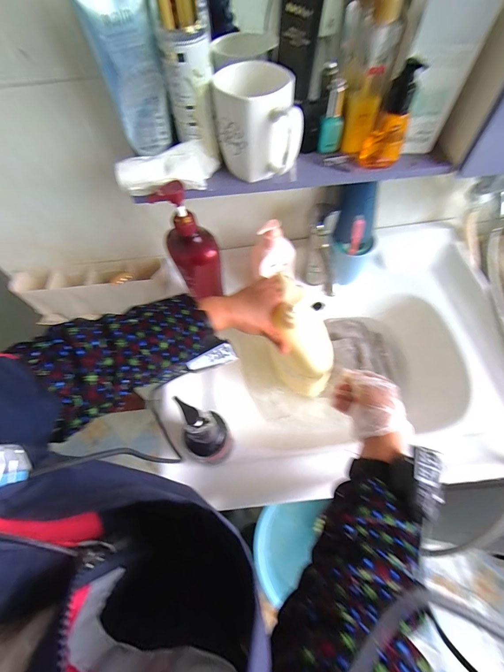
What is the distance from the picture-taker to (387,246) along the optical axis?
24.63 inches

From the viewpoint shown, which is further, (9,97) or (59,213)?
(59,213)

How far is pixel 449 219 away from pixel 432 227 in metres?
0.045

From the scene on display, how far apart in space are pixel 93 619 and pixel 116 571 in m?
0.026

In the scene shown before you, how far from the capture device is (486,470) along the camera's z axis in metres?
0.428

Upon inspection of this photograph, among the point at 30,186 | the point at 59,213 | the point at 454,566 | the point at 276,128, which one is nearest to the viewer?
the point at 276,128

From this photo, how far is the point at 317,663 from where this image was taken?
197 millimetres

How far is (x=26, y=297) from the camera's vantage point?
604 mm

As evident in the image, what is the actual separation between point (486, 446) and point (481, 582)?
3.111ft

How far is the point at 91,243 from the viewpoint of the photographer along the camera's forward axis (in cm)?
59.6

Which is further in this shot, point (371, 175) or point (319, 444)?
point (319, 444)

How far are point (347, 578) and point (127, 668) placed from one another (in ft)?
0.629

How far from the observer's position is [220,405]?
0.541 metres

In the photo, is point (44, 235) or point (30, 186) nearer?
point (30, 186)

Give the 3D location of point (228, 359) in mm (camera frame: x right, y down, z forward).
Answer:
(-33, 33, 416)

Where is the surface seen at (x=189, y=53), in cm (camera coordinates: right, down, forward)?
(-6.5, -29.3, 30.9)

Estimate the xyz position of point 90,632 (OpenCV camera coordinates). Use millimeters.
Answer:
(-83, 153, 153)

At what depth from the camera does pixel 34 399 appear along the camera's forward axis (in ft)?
0.927

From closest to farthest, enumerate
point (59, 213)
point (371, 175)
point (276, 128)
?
point (276, 128) < point (371, 175) < point (59, 213)

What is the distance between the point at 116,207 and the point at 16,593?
21.77 inches

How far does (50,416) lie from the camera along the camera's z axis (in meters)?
0.292

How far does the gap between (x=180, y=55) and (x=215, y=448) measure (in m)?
0.447

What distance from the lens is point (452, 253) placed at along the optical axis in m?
0.605
